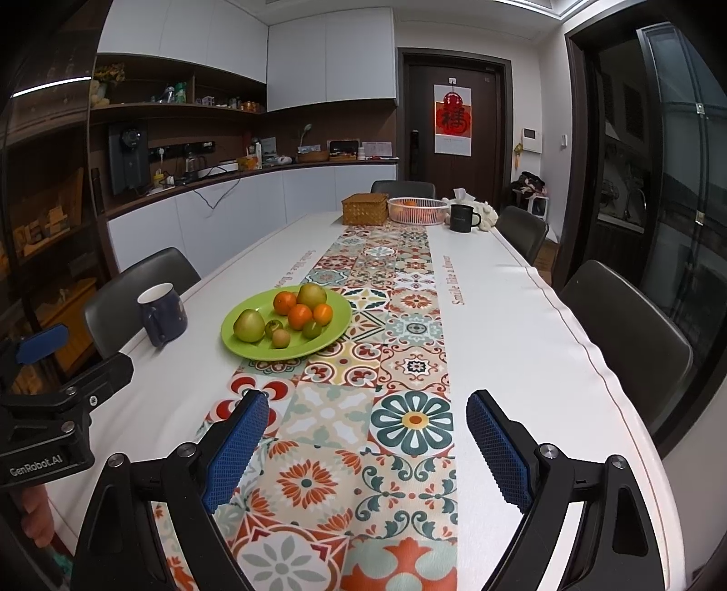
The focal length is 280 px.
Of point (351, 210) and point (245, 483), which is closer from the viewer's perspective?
point (245, 483)

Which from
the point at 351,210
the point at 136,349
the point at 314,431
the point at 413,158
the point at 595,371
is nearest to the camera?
the point at 314,431

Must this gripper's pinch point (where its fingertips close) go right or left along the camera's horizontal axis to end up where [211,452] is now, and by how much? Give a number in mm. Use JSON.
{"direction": "left", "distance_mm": 49}

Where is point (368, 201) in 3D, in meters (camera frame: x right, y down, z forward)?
(0.003, -0.424, 1.004)

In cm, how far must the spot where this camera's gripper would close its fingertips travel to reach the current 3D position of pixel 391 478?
15.7

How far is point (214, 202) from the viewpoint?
1226 mm

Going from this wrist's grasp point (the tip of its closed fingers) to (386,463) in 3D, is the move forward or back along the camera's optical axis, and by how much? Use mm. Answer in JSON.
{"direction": "forward", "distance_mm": 116}

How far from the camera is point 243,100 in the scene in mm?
1693

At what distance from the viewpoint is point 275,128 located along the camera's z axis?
1.980 metres

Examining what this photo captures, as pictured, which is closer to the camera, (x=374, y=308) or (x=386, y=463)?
(x=386, y=463)

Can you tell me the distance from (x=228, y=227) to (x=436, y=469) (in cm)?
155.9

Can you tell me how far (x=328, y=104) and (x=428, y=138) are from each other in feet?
2.986

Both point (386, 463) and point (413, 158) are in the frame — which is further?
point (413, 158)

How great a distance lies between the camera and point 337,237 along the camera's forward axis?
88.4 cm

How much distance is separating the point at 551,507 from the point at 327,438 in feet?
0.836

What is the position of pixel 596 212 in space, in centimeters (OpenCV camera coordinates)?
(157.9, -69.2, 136.1)

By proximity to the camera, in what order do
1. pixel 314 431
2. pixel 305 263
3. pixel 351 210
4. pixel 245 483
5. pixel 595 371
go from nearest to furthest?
pixel 245 483 < pixel 314 431 < pixel 595 371 < pixel 305 263 < pixel 351 210

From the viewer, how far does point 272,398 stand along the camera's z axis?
0.317 metres

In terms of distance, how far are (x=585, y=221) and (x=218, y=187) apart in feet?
7.623

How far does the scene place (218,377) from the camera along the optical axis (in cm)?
34.6

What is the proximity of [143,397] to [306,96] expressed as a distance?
216.9 cm

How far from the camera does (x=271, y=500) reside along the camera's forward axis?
20.6 cm

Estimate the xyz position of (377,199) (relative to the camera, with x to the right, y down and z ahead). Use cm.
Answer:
(3.8, -43.6, 101.9)

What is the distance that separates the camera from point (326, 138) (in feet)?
6.574

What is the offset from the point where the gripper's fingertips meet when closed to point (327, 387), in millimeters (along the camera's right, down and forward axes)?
(-50, 55, 207)

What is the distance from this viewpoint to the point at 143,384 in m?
0.318

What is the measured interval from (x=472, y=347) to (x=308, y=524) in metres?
0.324
